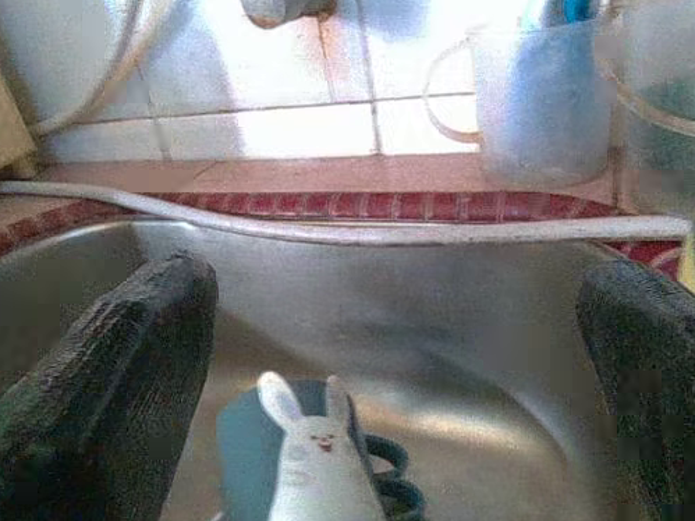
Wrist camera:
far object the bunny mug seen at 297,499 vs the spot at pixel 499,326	the spot at pixel 499,326
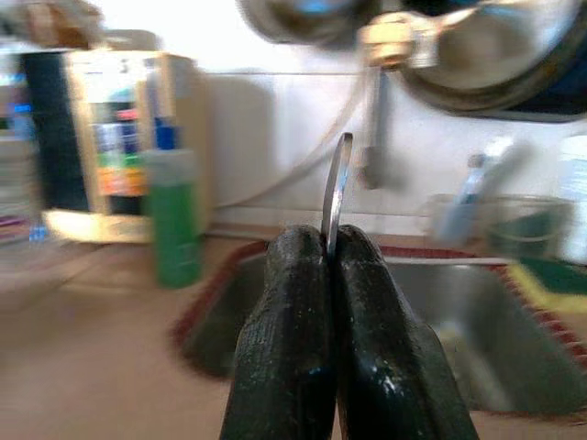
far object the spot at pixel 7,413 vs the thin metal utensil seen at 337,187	the spot at pixel 7,413
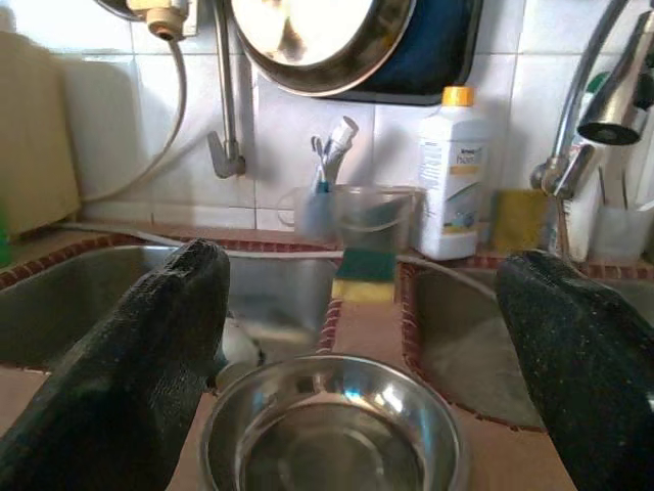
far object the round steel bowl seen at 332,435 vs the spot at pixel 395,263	the spot at pixel 395,263
